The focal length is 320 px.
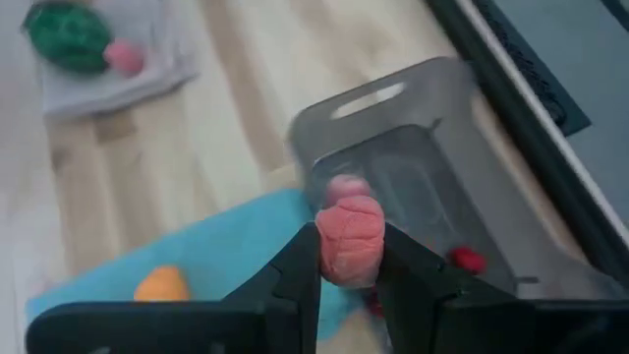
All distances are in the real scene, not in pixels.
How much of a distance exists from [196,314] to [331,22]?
1.141 feet

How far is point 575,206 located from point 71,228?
1.386 feet

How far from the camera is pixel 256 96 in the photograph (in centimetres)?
30.8

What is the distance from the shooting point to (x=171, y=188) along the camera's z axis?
0.927ft

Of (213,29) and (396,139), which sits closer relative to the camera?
(396,139)

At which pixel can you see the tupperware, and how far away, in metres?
(432,187), 0.277 metres

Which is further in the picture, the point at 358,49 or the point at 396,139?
the point at 358,49

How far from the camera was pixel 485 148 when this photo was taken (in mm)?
286

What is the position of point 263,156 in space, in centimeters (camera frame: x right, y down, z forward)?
(-4.6, -2.0, 28.9)

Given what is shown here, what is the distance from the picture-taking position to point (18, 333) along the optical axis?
250 millimetres

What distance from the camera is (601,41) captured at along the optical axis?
114.6 cm

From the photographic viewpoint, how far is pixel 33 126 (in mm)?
304

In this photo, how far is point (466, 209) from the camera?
271 mm

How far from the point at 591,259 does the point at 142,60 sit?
0.420 metres

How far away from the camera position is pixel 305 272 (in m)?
0.070

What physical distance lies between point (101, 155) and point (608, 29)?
5.321ft

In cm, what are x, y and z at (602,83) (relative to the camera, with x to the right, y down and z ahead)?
(99.7, -33.4, 109.9)
